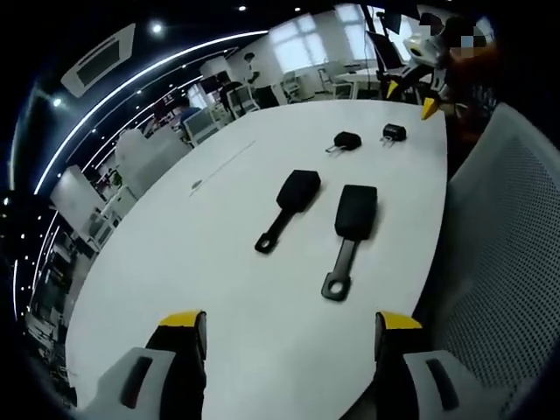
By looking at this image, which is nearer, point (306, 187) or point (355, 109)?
point (306, 187)

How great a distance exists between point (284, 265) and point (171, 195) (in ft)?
1.618

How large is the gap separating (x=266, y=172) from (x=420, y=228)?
31.5cm

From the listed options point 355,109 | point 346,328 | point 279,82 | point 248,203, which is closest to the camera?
point 346,328

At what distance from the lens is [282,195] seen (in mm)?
291

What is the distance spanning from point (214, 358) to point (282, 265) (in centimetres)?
15.3

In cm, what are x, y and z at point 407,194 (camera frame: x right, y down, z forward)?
(18.1, -4.1, 23.6)

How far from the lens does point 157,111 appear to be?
3.066 meters

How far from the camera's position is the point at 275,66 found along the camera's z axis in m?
3.006

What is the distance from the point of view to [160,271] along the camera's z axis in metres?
0.301

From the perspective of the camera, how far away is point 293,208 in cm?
28.2

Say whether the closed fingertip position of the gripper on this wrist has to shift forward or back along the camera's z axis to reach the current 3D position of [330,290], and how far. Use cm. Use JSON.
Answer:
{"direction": "forward", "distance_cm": 7.4}

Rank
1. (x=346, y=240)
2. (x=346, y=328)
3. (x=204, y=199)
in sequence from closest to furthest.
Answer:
1. (x=346, y=328)
2. (x=346, y=240)
3. (x=204, y=199)

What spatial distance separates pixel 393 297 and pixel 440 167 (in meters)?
0.261

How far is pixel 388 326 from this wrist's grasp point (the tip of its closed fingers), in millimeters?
64

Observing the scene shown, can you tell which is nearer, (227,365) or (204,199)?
(227,365)

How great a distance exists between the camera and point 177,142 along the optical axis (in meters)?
1.171

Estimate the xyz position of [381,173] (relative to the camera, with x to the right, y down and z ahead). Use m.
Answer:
(0.161, -0.082, 0.282)

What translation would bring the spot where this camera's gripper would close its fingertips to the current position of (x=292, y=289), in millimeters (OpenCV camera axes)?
(3, 20, 92)

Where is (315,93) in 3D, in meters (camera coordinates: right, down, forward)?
(0.613, -2.803, 3.310)

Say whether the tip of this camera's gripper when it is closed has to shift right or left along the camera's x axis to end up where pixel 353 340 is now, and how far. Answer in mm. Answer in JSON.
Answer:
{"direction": "right", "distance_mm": 61}

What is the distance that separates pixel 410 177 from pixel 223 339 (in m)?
0.367

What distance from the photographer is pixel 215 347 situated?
180 millimetres

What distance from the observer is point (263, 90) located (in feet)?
9.180

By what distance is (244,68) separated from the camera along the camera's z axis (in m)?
3.030

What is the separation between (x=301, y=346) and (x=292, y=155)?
0.376 metres

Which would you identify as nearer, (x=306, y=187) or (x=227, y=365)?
(x=227, y=365)
